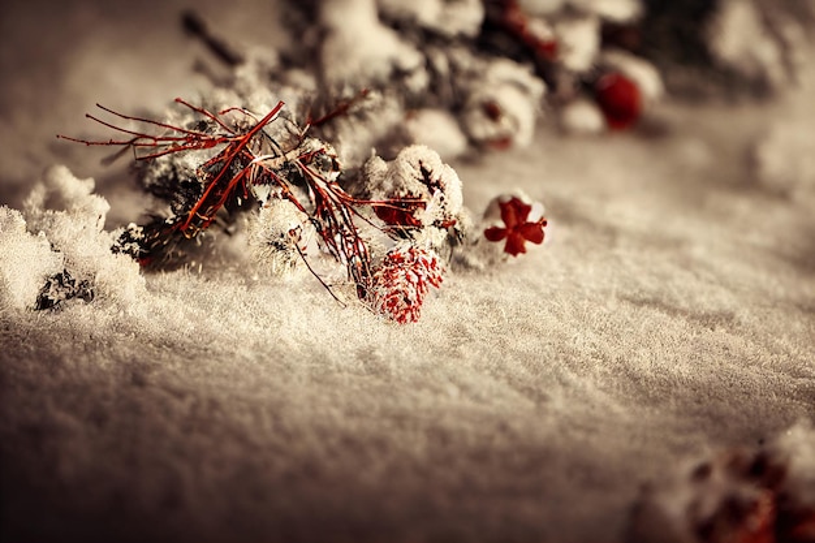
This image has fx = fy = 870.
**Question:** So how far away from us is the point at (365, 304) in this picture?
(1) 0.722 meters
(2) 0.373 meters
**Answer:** 2

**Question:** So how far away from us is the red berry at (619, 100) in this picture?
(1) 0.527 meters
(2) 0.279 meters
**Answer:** 1

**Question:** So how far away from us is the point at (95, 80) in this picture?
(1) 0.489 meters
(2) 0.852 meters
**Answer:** 1

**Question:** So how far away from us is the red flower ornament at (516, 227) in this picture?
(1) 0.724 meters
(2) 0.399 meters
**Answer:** 2

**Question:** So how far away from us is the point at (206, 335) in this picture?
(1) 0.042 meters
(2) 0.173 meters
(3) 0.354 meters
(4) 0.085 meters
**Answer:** 3

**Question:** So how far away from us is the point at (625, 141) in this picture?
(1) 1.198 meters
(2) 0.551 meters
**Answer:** 2

